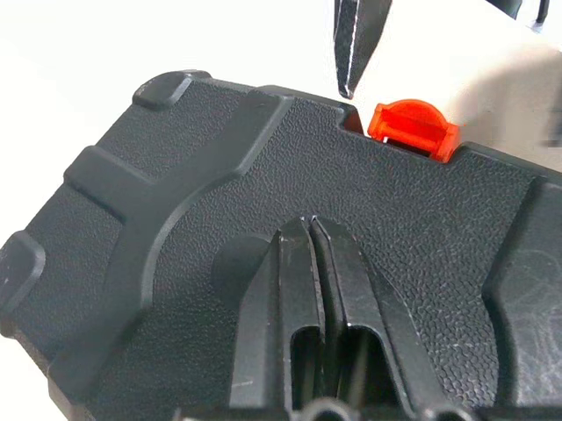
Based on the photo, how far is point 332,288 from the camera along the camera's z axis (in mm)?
66

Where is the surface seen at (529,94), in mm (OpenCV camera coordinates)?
(123, -58, 169)

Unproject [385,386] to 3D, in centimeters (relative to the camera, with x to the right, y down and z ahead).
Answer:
(1.7, 2.8, 5.5)

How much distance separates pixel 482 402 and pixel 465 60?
173mm

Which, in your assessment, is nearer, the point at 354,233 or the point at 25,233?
the point at 354,233

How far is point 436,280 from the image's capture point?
0.098 m

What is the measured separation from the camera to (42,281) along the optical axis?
141 mm

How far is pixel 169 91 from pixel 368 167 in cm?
9.7

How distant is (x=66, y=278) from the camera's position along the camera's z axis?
13.7 centimetres

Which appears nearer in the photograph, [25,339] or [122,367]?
[122,367]

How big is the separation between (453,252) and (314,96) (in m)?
0.078

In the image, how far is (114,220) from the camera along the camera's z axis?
14.0 cm

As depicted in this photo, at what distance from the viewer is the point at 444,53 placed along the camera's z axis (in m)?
0.191

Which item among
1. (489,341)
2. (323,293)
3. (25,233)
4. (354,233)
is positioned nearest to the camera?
(323,293)

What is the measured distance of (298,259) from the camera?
0.070 metres

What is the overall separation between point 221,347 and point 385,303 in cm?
5.7

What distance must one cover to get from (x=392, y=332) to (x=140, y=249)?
99 mm

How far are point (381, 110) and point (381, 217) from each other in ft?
0.122

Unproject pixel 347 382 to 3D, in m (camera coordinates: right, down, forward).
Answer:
(0.013, 0.032, 0.064)

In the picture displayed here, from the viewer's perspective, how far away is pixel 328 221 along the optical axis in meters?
0.091

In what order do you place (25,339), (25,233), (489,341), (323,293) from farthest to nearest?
(25,233) → (25,339) → (489,341) → (323,293)

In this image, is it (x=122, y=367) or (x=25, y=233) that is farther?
(x=25, y=233)

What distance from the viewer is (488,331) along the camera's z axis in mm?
89
